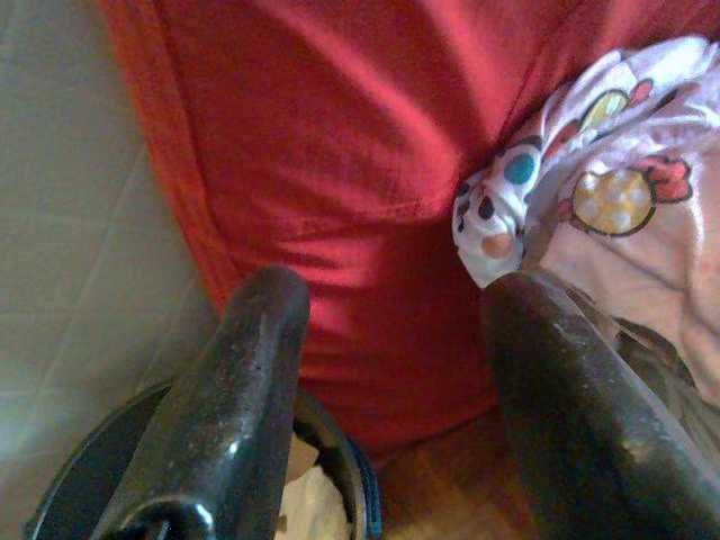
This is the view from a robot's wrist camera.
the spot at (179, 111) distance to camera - 22.9 cm
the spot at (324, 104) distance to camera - 24.1 cm
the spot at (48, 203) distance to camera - 36.0 cm
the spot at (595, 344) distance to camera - 6.8 cm
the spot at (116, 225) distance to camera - 40.7 cm
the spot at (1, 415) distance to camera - 46.6 cm
